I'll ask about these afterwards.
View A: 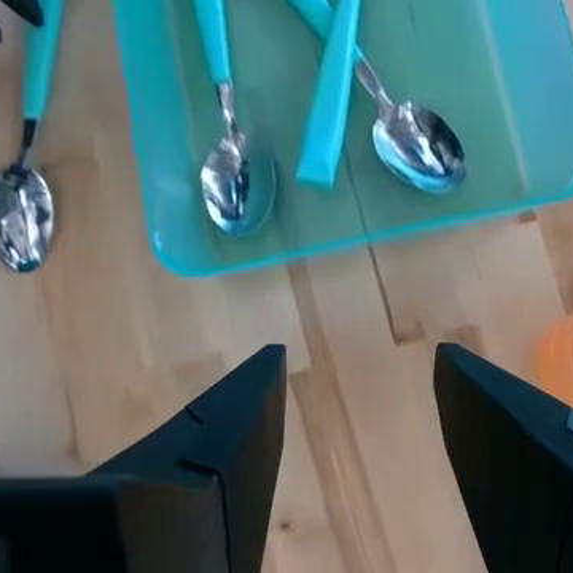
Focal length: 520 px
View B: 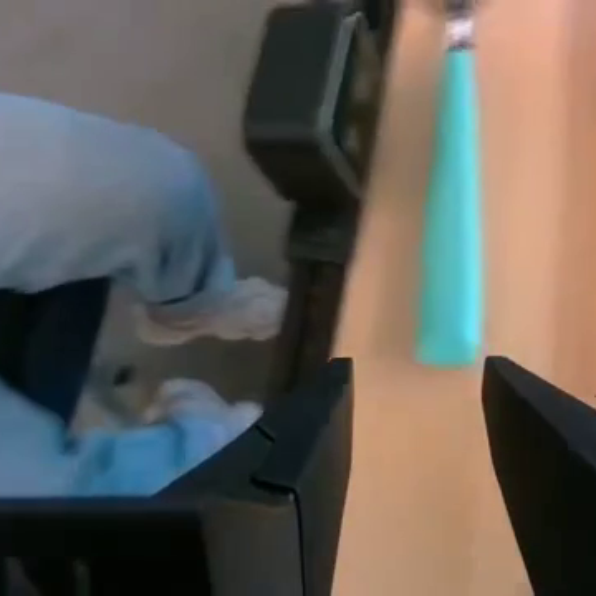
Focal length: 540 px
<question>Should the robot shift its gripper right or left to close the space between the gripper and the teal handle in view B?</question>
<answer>right</answer>
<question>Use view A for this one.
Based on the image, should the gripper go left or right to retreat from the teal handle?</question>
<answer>right</answer>
